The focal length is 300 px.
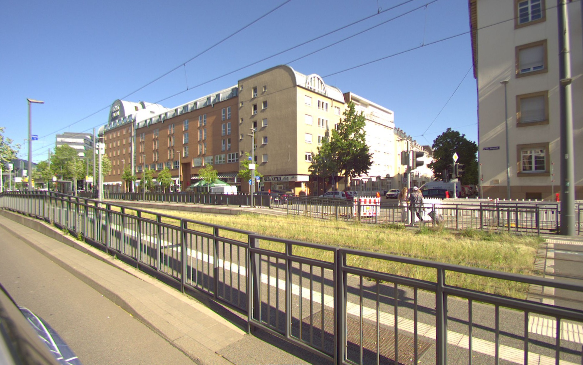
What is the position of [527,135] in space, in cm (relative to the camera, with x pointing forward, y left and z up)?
(1938, -1540, 287)

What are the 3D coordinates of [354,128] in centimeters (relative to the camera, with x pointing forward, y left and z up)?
(4507, -1000, 765)

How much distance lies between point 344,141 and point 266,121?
12477 millimetres

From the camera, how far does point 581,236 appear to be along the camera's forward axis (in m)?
9.10

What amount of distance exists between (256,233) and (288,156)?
33.7 m

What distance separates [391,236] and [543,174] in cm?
1601

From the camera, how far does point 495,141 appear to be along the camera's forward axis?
20520mm

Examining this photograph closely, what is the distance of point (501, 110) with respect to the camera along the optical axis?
20342mm

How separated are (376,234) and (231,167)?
45.8 meters

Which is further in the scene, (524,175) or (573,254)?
(524,175)

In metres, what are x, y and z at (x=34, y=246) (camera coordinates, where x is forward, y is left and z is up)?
(7.42, 6.19, -1.56)

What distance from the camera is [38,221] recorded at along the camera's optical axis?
9.90 metres

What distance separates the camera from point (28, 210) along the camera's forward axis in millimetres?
11440

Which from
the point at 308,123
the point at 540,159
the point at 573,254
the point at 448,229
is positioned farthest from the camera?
the point at 308,123

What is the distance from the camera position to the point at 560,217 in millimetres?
11319

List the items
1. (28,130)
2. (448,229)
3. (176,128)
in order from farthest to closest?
1. (176,128)
2. (28,130)
3. (448,229)

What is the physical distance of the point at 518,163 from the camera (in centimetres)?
1967

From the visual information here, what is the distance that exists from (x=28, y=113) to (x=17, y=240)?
20.5 ft

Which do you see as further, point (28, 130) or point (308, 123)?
point (308, 123)

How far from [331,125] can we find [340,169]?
8839 millimetres

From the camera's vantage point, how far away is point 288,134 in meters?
44.0

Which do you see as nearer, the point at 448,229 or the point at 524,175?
the point at 448,229

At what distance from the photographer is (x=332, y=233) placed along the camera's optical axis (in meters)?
10.3
